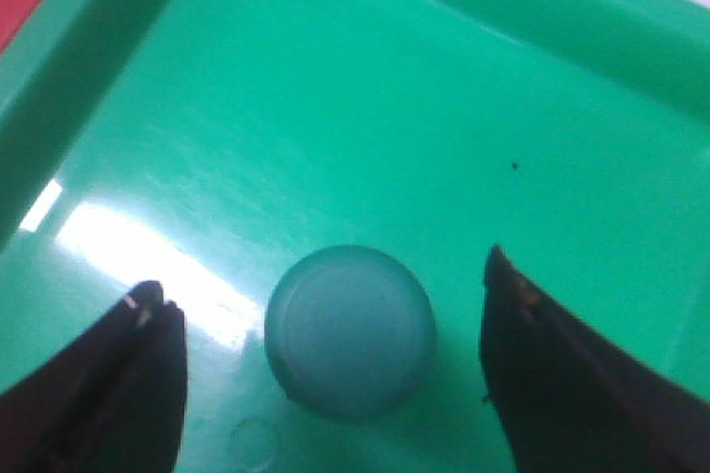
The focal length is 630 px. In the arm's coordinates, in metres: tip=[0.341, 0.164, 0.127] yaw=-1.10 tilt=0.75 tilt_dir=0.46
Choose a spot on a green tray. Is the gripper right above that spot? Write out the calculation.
Green tray: at (297, 54)
Spot straight below the gripper: (332, 338)
Gap right in the image ≈ -0.011 m
Gap up in the image ≈ 0.115 m
Image right, in the arm's axes = (cos(yaw), sin(yaw)) = (cos(-1.10), sin(-1.10)) = (0.454, -0.891)
Image up, in the arm's axes = (-sin(yaw), cos(yaw)) = (0.891, 0.454)
Move = gap right × image right + gap up × image up = -0.011 × (0.454, -0.891) + 0.115 × (0.891, 0.454) = (0.097, 0.062) m
Goal = tip + move = (0.341, 0.164) + (0.097, 0.062) = (0.438, 0.226) m
Distance to move = √(0.097² + 0.062²) = 0.115 m
Lined up (within 0.02 m)? 0.115 ≥ 0.02, so no
